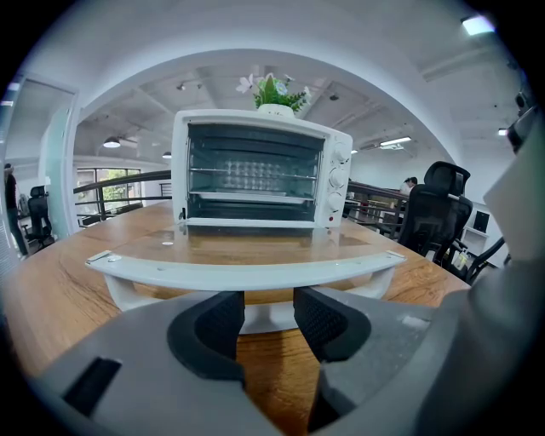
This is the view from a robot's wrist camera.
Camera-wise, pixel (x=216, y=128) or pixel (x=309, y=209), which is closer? pixel (x=216, y=128)
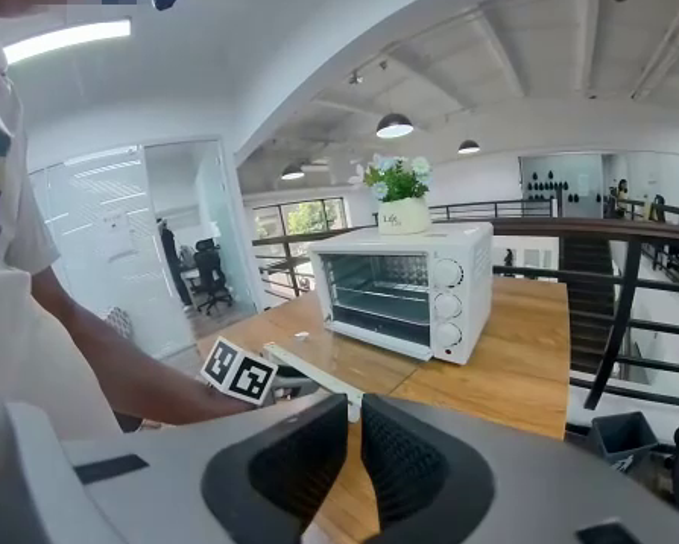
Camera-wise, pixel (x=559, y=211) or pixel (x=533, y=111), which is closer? pixel (x=533, y=111)
